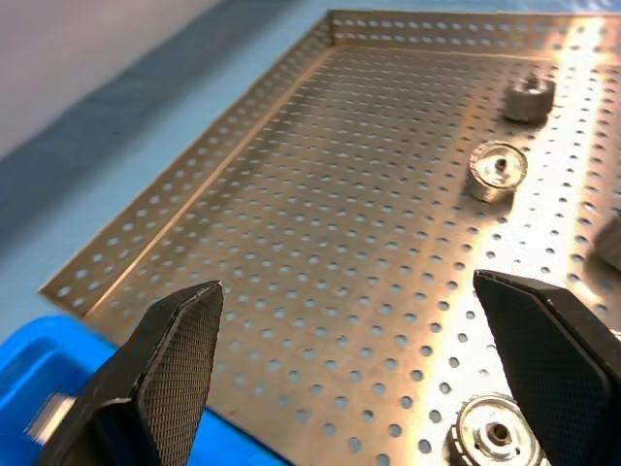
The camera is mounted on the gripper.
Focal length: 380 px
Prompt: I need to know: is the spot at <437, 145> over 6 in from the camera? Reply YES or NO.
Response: YES

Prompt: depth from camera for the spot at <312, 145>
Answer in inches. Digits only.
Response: 14.1

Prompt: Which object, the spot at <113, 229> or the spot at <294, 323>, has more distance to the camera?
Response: spot at <113, 229>

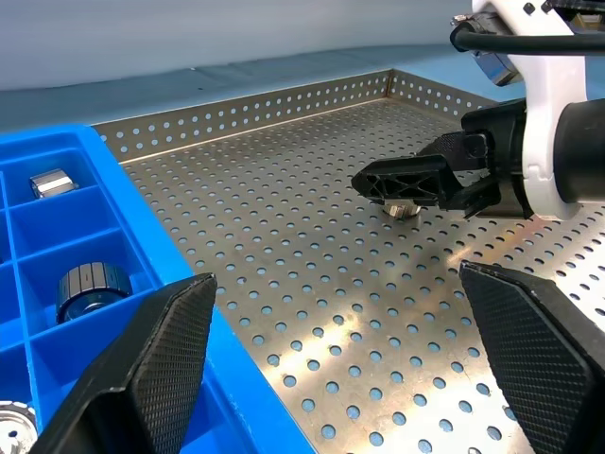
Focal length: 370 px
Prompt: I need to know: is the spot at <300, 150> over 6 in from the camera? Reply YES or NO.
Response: YES

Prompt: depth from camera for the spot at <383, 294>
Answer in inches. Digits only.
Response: 9.0

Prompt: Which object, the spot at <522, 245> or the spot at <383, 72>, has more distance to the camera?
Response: spot at <383, 72>

